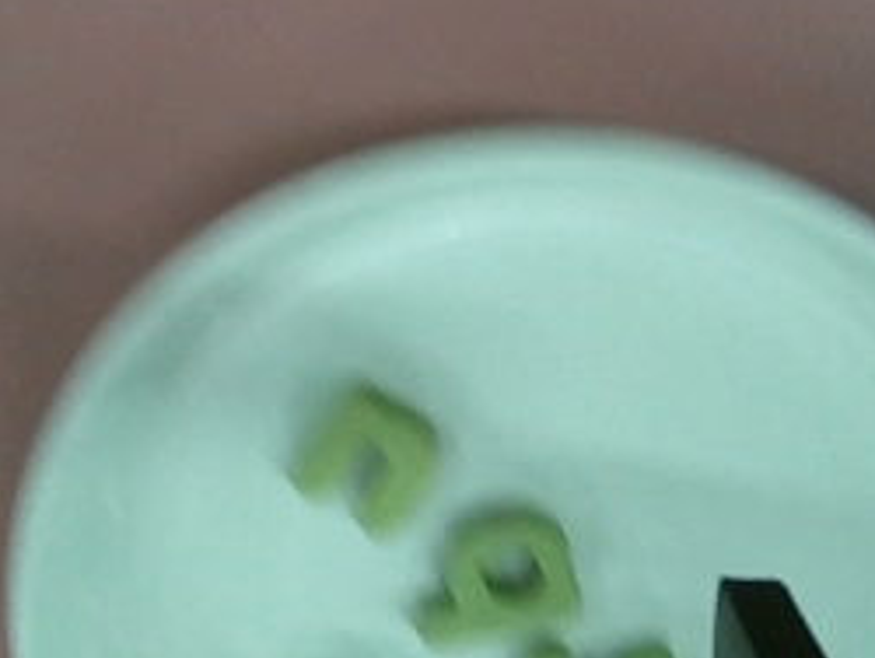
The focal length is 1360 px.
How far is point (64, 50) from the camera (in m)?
0.254
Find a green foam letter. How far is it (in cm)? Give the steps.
Location: (509, 565)
Edges: (441, 585), (568, 559)
Apparent size = sqrt((568 - 441)^2 + (585 - 559)^2) = 130 px
Physical size: about 2.5 cm
Distance = focal length * physical size / apparent size = 1360 * 2.5 / 130 = 26.2 cm
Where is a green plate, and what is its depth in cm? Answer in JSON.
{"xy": [673, 355], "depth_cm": 24.9}
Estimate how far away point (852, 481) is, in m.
0.252
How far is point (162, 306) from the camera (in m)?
0.236
